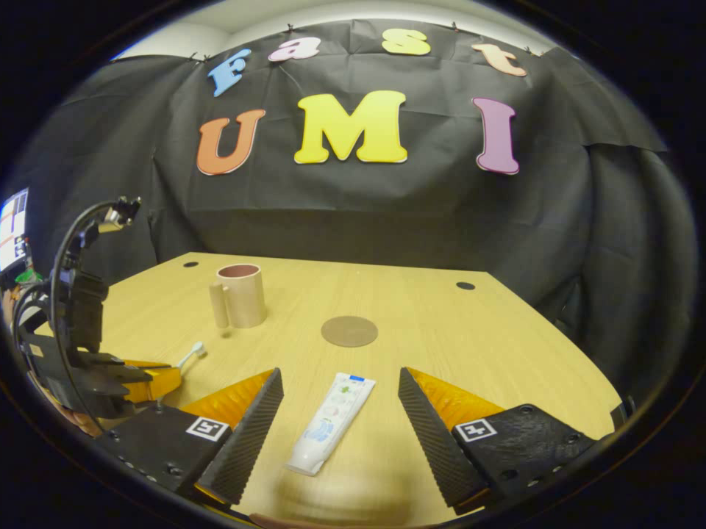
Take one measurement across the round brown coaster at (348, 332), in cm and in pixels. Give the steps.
Actual size ≈ 9.8 cm
Edges: (321, 331), (378, 331)
Size in the image = 378 - 321 = 57 px
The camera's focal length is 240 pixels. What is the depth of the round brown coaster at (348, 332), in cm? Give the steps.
Distance = focal length * actual size / size in the image = 240 * 9.8 / 57 = 41.3 cm
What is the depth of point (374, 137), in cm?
62.2
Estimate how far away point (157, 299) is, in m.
0.43
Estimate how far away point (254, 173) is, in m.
0.72
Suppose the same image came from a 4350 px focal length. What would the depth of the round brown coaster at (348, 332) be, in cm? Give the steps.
Distance = focal length * actual size / size in the image = 4350 * 9.8 / 57 = 747.9 cm
